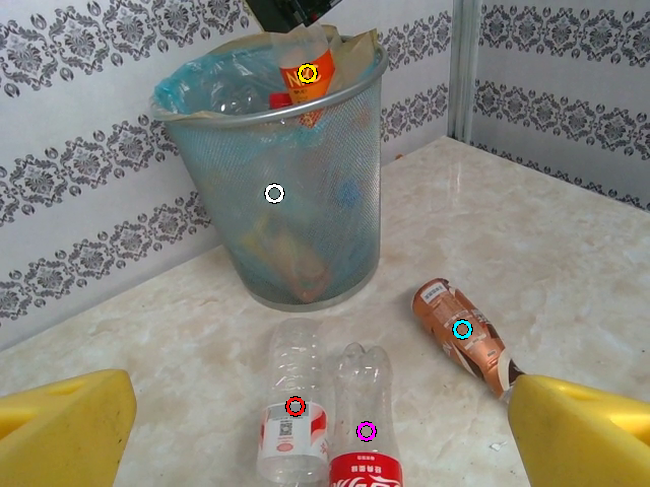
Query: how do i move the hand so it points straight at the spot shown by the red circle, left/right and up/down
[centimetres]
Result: 2.4 cm left, 22.2 cm down
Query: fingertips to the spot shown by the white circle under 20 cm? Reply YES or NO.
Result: NO
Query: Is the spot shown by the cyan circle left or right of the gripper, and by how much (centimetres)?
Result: 14.7 cm right
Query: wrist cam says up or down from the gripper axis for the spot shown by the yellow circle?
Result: up
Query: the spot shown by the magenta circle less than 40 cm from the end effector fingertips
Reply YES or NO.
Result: YES
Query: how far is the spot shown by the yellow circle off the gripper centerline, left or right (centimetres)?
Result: 1.4 cm left
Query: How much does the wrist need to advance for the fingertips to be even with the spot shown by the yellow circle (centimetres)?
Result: 35.5 cm
